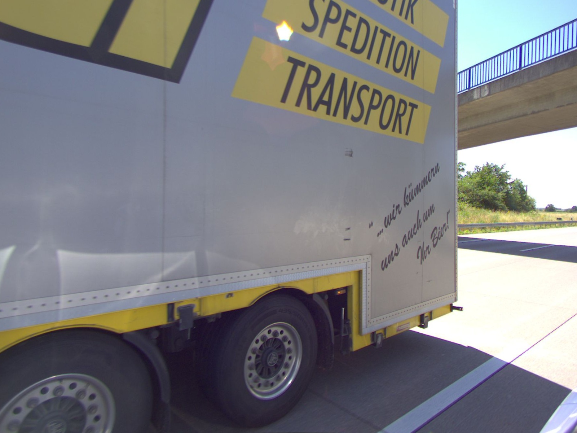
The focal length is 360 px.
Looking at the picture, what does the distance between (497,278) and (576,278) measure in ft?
6.16

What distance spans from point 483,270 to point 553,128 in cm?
1173

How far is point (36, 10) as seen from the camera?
5.20 ft

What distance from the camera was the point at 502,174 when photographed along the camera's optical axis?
5532cm

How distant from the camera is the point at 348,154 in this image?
114 inches

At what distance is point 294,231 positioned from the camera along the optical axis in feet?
8.22

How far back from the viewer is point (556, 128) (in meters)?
16.2

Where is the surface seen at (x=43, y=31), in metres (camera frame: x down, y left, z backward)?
(-0.79, 1.08, -1.60)

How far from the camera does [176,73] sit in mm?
1987

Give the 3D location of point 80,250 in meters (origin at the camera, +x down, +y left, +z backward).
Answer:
(0.15, 0.96, -1.68)

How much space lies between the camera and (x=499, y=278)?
7.99 m

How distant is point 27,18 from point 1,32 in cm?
11

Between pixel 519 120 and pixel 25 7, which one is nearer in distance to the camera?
pixel 25 7

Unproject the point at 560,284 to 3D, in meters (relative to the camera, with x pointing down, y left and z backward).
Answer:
(1.36, -5.67, -7.34)

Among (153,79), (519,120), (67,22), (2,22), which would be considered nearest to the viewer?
(2,22)

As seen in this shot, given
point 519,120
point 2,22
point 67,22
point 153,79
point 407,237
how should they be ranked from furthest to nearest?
point 519,120
point 407,237
point 153,79
point 67,22
point 2,22

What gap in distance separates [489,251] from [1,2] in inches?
600

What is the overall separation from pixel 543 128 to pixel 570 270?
402 inches

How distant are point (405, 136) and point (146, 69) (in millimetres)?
2432

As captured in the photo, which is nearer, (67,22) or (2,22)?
(2,22)

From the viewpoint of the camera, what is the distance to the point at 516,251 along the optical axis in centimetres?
1347

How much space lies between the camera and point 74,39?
1.65m

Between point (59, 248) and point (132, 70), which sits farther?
point (132, 70)
